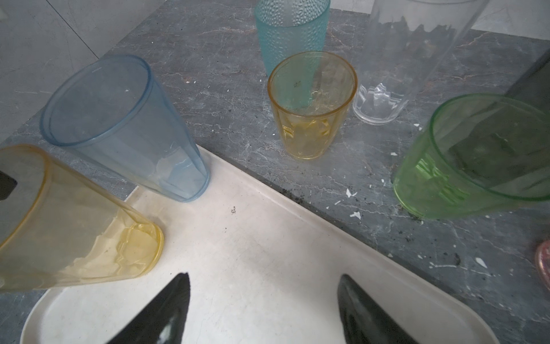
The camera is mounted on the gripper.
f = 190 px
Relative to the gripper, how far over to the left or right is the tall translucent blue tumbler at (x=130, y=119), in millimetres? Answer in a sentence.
With respect to the gripper tips, the lateral displacement of the tall translucent blue tumbler at (x=130, y=119) is 84mm left.
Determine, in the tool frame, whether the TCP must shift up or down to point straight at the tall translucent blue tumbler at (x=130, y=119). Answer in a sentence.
To aim directly at the tall translucent blue tumbler at (x=130, y=119), the end effector must shift, in its own frame, up.
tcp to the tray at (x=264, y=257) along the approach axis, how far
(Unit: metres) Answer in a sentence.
The axial distance from the jaws to the tray at (x=264, y=257) is 0.085m.
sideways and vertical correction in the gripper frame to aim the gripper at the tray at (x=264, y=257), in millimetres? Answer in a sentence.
The sideways and vertical offset from the gripper's axis to the tray at (x=264, y=257) is 4mm right and 82mm down.
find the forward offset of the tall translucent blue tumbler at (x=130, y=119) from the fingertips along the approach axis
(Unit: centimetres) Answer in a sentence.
Measured along the approach axis, the fingertips are short of the tall translucent blue tumbler at (x=130, y=119) by 6.6cm.
